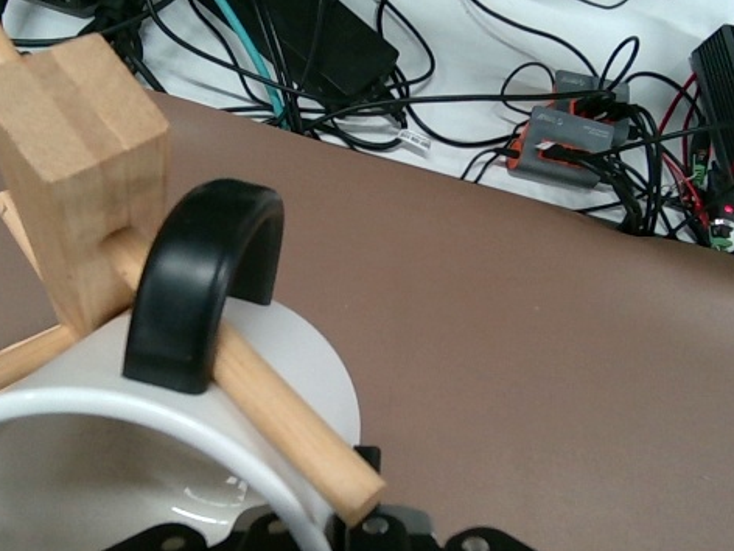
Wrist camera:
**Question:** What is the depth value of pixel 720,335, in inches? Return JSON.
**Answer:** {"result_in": 23.5}

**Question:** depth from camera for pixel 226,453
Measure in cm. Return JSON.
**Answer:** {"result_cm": 10.7}

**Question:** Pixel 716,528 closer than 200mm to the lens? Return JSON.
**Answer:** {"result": false}

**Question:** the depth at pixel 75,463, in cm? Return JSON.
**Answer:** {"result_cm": 17.1}

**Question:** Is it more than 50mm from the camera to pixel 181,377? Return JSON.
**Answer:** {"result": true}

